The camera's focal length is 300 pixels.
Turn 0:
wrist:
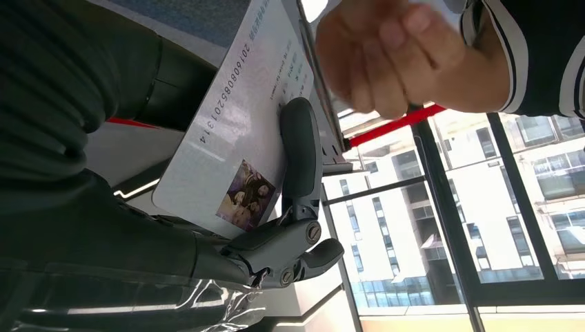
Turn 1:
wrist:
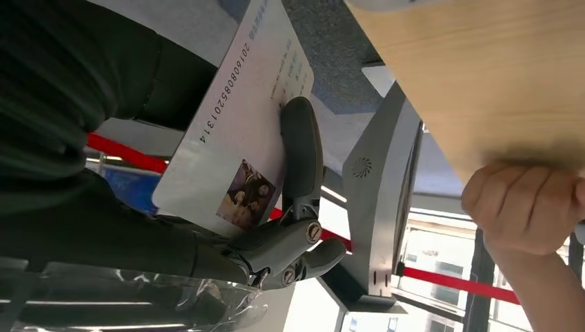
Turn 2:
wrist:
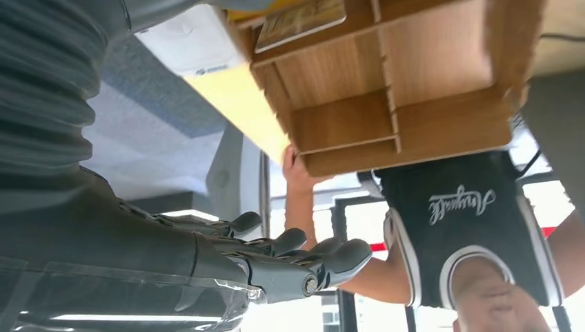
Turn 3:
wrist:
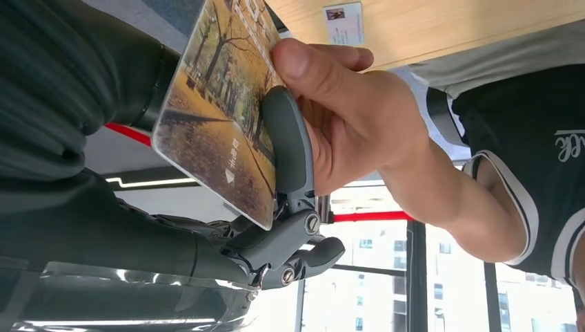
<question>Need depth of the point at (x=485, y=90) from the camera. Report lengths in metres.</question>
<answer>0.70 m.</answer>
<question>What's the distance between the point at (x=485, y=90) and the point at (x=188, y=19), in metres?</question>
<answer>1.40 m.</answer>
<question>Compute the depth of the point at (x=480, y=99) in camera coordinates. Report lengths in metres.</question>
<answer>0.69 m.</answer>
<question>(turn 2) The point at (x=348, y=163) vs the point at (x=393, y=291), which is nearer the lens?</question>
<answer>The point at (x=348, y=163).</answer>
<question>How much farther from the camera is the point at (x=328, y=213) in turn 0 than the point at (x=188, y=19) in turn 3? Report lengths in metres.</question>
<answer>2.32 m.</answer>
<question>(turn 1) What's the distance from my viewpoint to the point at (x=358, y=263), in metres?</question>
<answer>1.12 m.</answer>
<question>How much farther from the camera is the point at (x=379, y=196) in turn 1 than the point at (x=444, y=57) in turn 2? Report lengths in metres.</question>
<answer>0.92 m.</answer>
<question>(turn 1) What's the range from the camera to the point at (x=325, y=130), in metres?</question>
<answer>2.45 m.</answer>
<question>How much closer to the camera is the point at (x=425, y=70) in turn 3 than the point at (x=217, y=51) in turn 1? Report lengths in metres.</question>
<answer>1.04 m.</answer>
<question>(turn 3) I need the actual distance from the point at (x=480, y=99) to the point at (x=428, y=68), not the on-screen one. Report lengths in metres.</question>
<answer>0.14 m.</answer>
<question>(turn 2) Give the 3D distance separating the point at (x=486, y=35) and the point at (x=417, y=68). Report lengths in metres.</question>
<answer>0.06 m.</answer>
